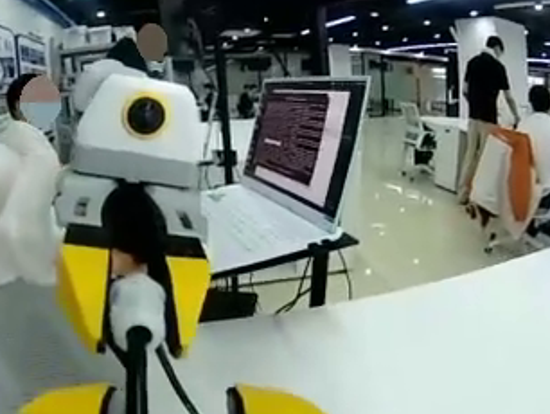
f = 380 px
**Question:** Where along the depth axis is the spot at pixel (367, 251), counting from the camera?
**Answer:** 2693mm

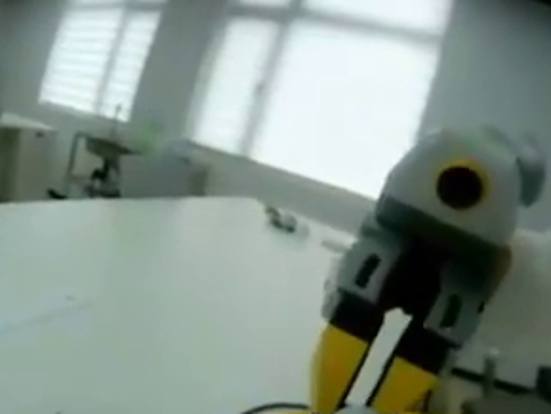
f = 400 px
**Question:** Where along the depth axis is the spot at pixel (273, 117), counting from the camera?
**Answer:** 2706mm

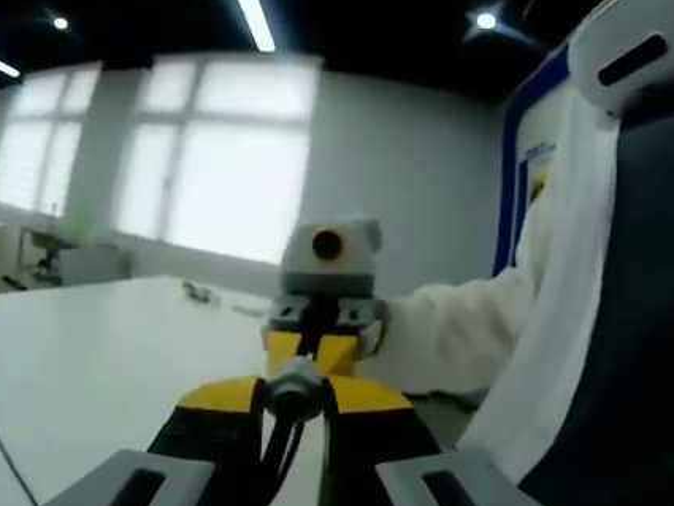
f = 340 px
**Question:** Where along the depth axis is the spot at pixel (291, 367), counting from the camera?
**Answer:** 123mm

